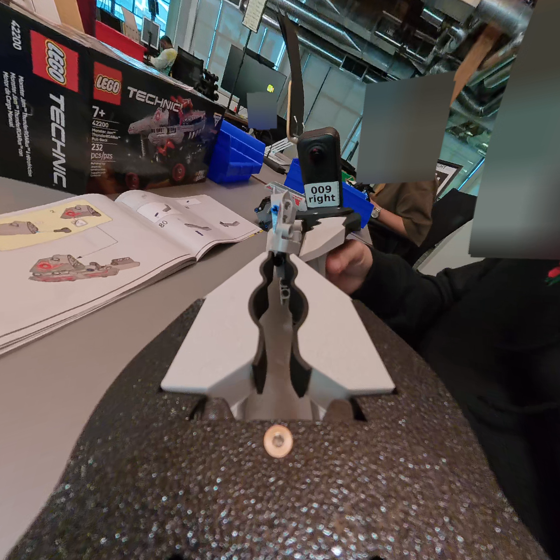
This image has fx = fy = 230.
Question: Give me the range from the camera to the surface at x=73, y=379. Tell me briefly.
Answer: The surface at x=73, y=379 is at a depth of 135 mm.

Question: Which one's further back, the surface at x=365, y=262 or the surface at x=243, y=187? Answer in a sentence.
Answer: Comparing the surface at x=243, y=187 and the surface at x=365, y=262, the more distant object is the surface at x=243, y=187.

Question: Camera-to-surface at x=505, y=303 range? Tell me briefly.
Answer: The depth of the surface at x=505, y=303 is 261 mm.

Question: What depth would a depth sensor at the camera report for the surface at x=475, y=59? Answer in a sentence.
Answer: The camera is separated from the surface at x=475, y=59 by 2850 mm.

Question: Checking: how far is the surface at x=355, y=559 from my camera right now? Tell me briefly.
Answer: The surface at x=355, y=559 is at a depth of 37 mm.

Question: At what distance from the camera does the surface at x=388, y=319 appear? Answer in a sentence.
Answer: Along the camera's viewing axis, the surface at x=388, y=319 is 330 mm out.

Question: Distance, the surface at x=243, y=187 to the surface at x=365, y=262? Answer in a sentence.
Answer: distance from the surface at x=243, y=187 to the surface at x=365, y=262 is roughly 427 mm

